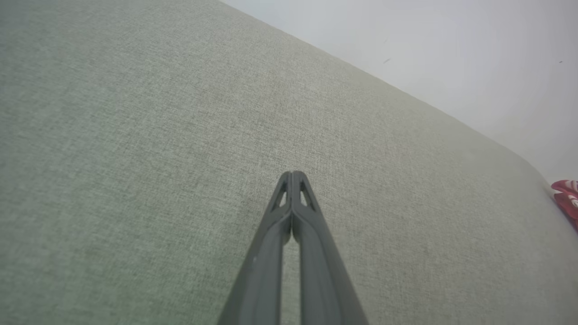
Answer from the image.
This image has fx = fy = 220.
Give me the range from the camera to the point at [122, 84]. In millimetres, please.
roughly 151 mm
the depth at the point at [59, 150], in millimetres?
roughly 114 mm
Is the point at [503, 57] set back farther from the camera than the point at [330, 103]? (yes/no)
yes
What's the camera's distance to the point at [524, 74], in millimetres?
roughly 530 mm
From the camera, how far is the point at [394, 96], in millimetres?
roughly 341 mm
